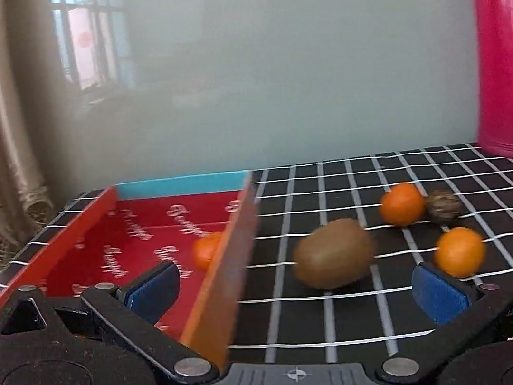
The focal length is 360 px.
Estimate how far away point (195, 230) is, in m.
0.376
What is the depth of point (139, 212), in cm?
39.0
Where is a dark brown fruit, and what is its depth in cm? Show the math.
Position in the image: (338, 253)
Edges: (294, 272), (372, 238)
Size in the image = √((372 − 294)² + (272 − 238)²) = 85 px
True size ≈ 6.5 cm
Depth = focal length × true size ÷ size in the image = 360 × 6.5 ÷ 85 = 27.5 cm
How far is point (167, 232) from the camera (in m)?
0.379
